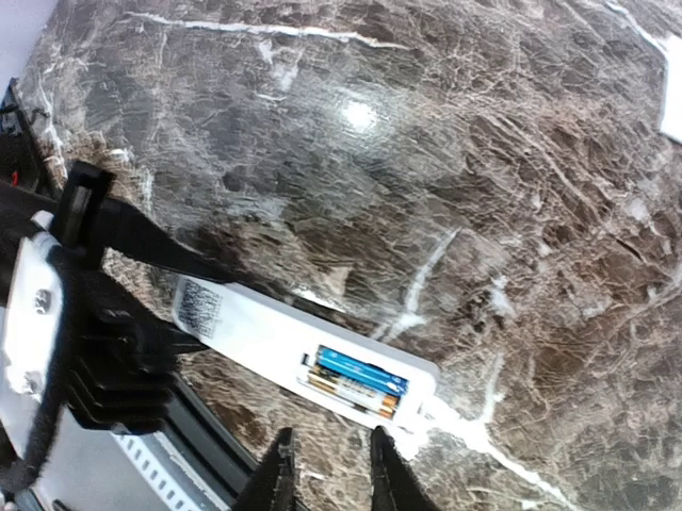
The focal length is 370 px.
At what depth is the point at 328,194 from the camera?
18.2cm

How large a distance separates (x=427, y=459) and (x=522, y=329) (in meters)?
0.082

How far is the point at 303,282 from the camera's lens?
0.617ft

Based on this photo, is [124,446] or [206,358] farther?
[124,446]

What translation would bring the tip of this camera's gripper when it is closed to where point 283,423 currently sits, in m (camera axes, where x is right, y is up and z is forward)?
(-0.027, -0.044, 0.101)

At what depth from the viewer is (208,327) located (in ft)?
0.609

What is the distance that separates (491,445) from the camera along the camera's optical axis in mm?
151

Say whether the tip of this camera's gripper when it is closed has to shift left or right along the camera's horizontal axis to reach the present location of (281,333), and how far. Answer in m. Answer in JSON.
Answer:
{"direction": "left", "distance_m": 0.024}

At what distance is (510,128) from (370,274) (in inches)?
3.82

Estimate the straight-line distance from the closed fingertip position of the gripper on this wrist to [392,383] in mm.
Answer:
63

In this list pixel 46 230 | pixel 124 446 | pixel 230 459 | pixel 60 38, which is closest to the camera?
pixel 46 230

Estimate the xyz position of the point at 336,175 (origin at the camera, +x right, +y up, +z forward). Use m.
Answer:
(0.003, 0.041, 0.180)

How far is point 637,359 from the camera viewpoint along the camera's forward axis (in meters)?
0.125

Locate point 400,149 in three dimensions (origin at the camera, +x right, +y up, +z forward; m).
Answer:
(0.033, 0.051, 0.168)

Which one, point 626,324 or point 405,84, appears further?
point 405,84

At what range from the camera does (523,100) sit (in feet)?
0.473

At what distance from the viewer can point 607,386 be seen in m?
0.130

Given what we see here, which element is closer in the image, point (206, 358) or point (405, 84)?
point (405, 84)

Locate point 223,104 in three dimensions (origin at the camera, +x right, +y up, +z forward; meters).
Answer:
(-0.067, 0.094, 0.207)

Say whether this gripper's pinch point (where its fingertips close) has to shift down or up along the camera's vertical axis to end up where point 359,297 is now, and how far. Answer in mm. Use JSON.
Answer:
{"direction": "up", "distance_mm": 32}

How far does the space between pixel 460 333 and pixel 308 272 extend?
82 millimetres

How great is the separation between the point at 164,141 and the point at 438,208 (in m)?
0.187

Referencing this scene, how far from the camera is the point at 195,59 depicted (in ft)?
0.716

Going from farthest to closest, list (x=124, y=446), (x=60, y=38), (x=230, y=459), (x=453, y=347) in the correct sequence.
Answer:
(x=60, y=38)
(x=124, y=446)
(x=230, y=459)
(x=453, y=347)

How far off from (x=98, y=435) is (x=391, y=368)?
0.301 m

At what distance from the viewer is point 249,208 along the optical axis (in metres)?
0.200

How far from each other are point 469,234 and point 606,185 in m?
0.071
